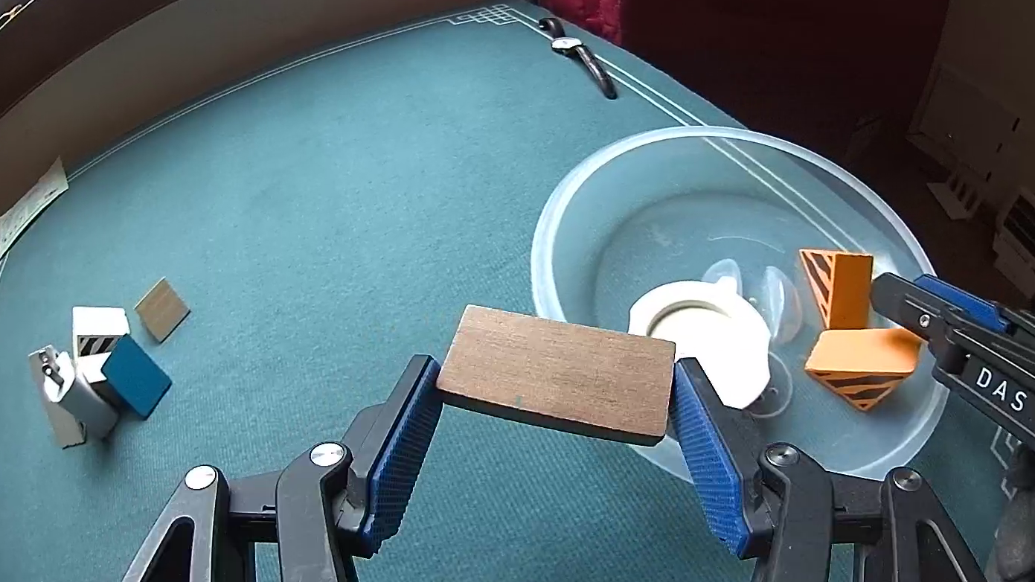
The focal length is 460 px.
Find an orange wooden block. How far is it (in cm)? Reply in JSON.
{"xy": [859, 365], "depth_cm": 16.9}
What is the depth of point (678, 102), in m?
0.367
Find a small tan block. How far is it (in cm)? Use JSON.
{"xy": [161, 309], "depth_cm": 19.6}
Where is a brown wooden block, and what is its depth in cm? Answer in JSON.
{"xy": [528, 369], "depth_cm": 11.3}
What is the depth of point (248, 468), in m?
0.155
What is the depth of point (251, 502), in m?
0.062
